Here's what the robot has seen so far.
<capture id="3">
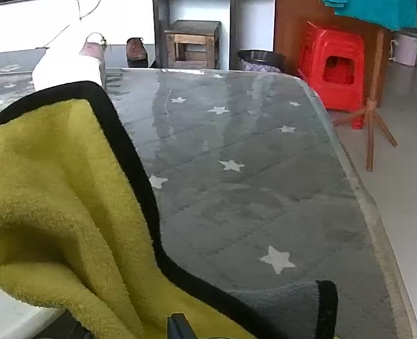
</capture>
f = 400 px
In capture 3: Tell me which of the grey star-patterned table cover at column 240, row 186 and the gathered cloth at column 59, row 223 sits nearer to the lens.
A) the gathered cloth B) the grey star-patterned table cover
A)

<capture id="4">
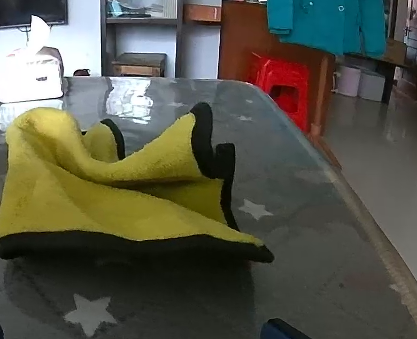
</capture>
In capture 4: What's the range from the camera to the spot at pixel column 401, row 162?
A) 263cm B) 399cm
A)

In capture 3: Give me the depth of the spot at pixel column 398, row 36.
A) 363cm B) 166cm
A)

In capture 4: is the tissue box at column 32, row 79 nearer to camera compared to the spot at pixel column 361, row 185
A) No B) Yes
B)

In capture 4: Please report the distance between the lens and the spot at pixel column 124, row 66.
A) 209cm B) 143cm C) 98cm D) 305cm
A)

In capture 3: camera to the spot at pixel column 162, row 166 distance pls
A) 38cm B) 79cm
A)

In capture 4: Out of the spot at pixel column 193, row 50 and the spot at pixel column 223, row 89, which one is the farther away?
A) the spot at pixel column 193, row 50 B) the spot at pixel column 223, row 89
A)

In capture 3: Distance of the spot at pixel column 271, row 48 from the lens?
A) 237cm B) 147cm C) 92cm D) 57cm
A)

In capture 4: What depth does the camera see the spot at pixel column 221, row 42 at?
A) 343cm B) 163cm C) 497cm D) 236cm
D)

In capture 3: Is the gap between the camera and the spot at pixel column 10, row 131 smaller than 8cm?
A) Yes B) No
B)

